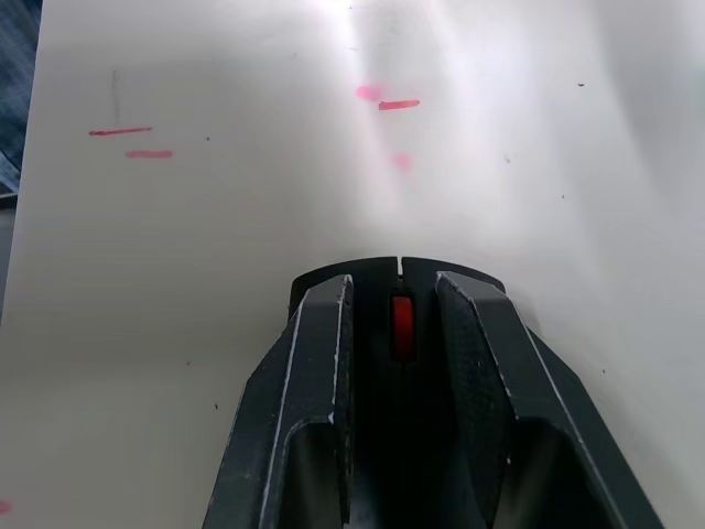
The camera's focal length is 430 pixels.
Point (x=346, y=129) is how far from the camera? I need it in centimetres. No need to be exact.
15 cm

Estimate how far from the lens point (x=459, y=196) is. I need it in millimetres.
143 mm

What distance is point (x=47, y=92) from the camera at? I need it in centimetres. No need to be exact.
16 cm

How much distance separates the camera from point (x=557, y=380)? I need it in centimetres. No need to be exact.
6 cm

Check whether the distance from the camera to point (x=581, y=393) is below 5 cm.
no

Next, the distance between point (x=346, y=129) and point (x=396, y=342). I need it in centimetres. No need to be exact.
9 cm

